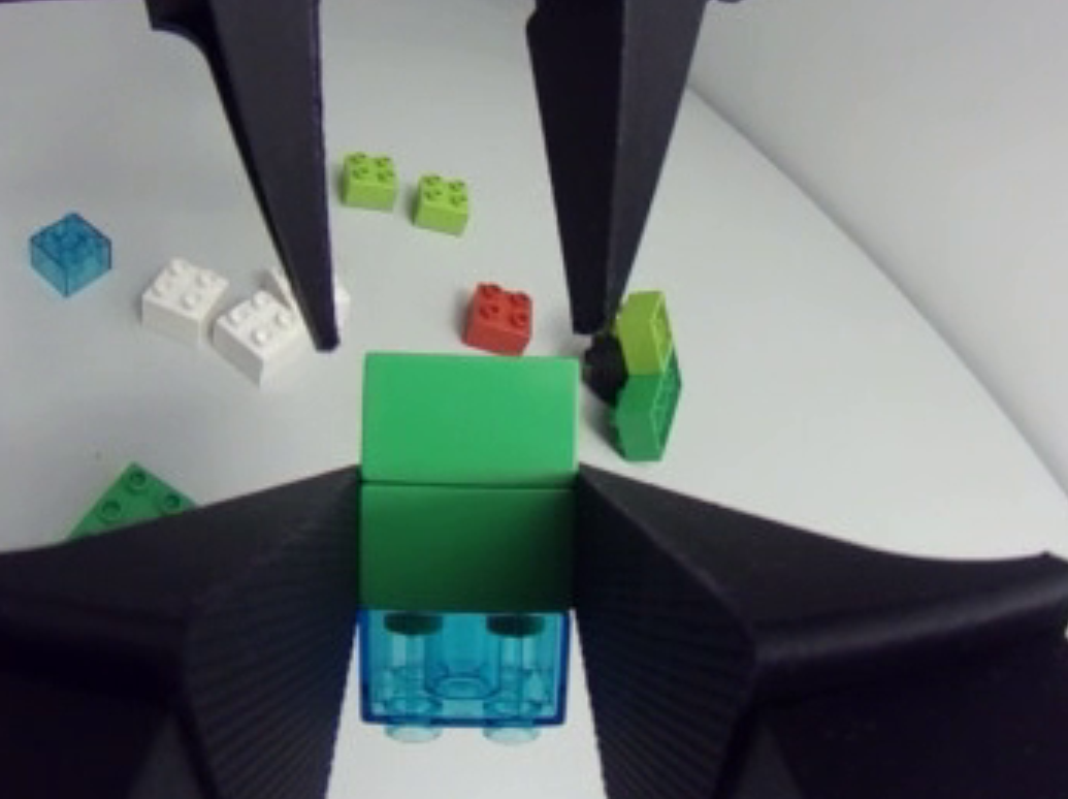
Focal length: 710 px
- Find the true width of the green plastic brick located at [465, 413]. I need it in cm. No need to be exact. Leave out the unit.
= 2
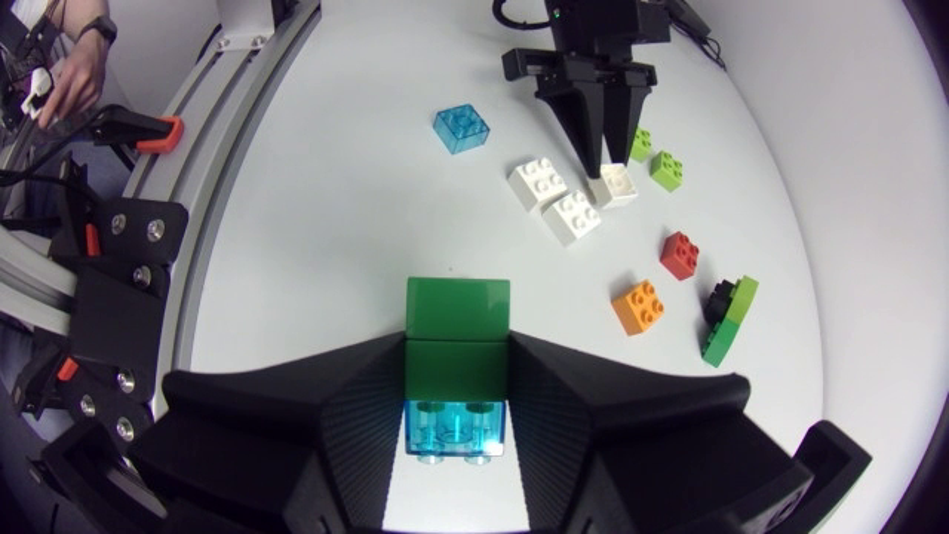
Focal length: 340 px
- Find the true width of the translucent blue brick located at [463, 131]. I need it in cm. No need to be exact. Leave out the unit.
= 4
